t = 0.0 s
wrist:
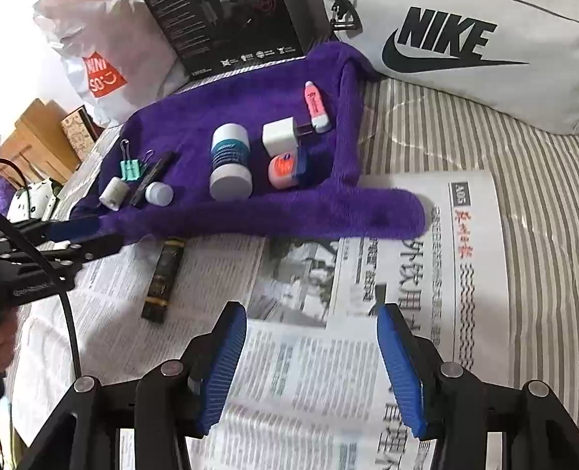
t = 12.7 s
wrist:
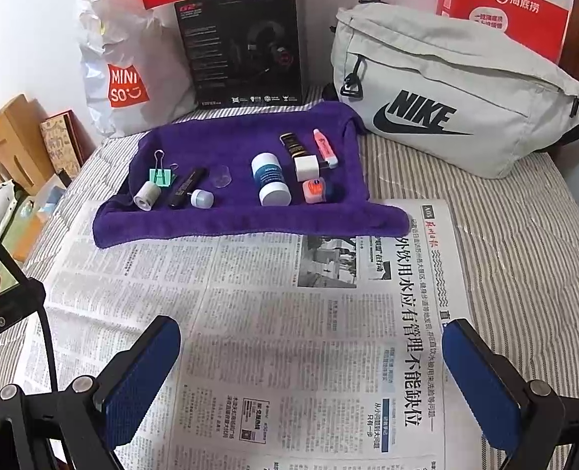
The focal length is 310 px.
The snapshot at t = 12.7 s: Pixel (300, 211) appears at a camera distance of 32.7 centimeters.
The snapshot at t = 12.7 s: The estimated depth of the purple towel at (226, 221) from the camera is 34.5 centimeters.
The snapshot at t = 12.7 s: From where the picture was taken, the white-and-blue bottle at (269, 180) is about 35.7 centimeters away.
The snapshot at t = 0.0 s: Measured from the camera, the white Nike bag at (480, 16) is 16.5 centimeters away.
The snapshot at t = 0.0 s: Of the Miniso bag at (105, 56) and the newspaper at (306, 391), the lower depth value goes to the newspaper.
